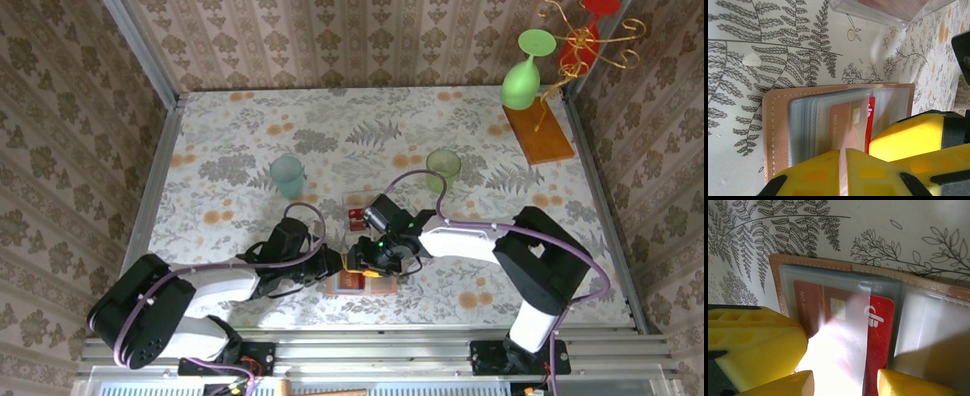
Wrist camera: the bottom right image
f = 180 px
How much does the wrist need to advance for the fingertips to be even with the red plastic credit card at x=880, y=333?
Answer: 6 mm or so.
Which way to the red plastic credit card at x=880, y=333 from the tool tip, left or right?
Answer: Looks like right.
